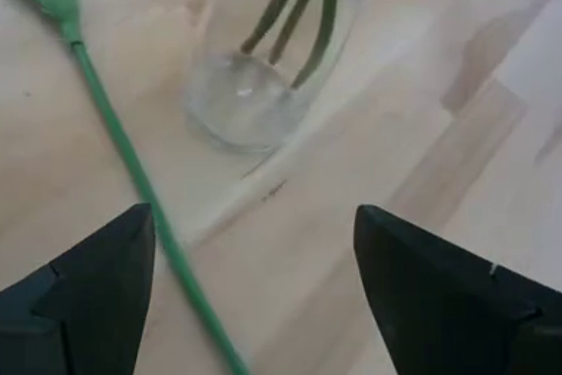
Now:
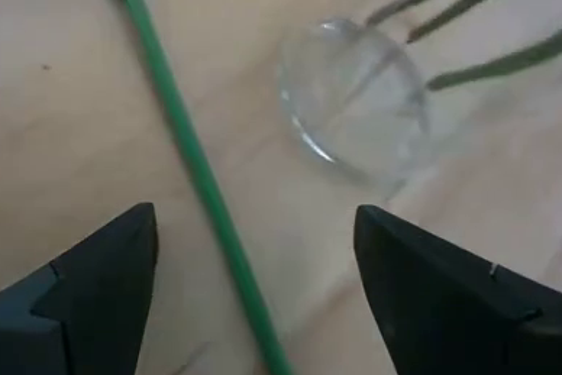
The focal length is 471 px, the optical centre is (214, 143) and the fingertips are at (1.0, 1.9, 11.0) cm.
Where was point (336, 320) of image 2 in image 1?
[227, 236]
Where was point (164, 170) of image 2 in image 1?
[103, 152]
